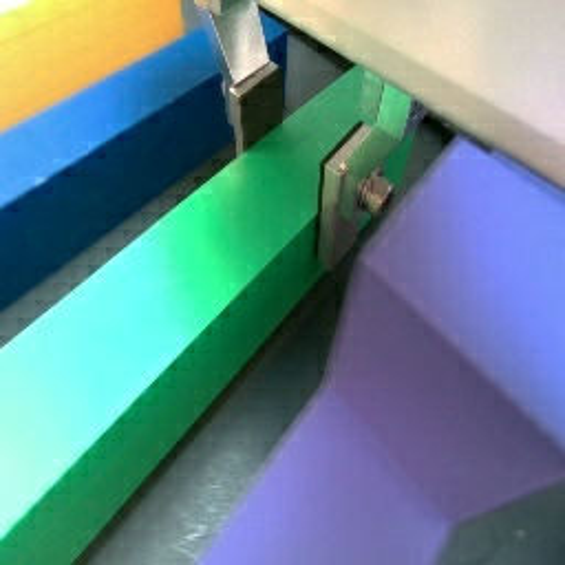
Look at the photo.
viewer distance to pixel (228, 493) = 0.128 m.
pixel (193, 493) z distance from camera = 0.127 m.
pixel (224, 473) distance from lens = 0.131 m.
